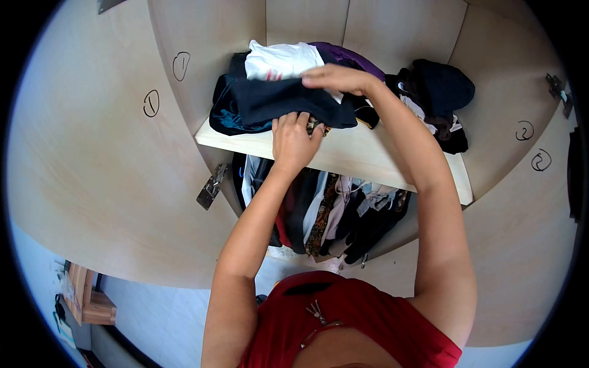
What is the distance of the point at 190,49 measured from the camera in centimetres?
29.1

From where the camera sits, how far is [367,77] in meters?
0.288

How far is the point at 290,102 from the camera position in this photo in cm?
37.6

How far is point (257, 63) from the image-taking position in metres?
0.435

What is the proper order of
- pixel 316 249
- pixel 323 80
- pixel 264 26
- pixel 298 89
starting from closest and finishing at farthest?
pixel 323 80 < pixel 298 89 < pixel 264 26 < pixel 316 249

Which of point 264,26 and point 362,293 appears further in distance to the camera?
point 264,26

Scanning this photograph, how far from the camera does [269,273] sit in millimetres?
1640

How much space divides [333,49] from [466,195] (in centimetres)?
65.9

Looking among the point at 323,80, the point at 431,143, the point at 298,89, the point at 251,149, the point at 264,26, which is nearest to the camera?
the point at 431,143

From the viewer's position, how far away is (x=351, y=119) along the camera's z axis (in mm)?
426

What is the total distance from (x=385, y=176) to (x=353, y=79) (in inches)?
8.12

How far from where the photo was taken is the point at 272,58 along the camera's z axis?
0.439 meters

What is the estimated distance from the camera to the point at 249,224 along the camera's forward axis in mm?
314

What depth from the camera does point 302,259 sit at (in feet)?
5.364

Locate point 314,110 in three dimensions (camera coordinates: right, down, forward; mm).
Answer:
(42, -137, 391)

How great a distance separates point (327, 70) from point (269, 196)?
0.878 feet

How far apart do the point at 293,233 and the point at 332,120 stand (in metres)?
0.694

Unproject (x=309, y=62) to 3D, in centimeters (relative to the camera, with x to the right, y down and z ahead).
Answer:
(3.8, -29.9, 43.9)

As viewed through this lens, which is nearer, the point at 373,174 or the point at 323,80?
the point at 323,80

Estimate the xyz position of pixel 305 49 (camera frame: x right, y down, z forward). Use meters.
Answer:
(0.030, -0.364, 0.465)

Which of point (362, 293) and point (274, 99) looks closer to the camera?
point (362, 293)

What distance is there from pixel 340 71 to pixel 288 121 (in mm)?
145

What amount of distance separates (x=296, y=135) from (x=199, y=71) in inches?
10.99
